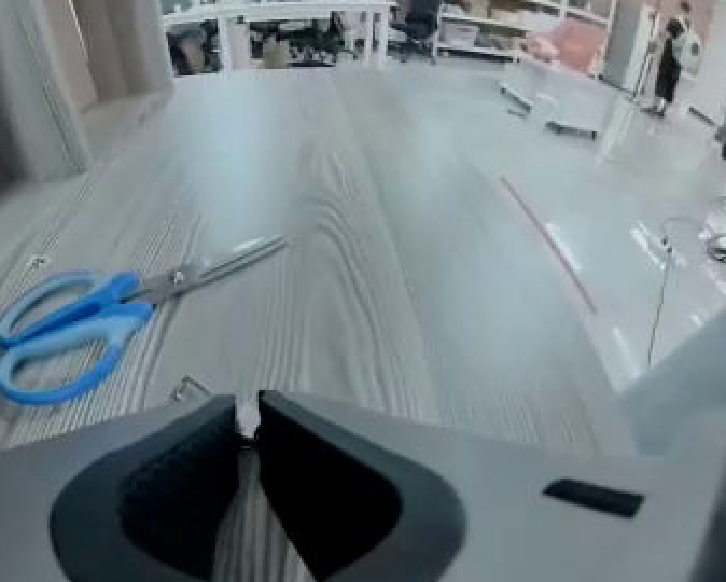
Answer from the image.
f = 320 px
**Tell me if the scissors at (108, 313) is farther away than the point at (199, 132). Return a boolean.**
false

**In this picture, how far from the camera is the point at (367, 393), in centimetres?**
That's 12.5 cm.

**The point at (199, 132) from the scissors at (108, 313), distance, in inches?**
Best guess: 8.9 in.

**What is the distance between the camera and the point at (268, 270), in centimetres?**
The point at (268, 270) sits about 15.8 cm away.

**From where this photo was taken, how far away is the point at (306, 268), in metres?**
0.163 m or so.

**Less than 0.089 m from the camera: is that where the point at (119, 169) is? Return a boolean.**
false

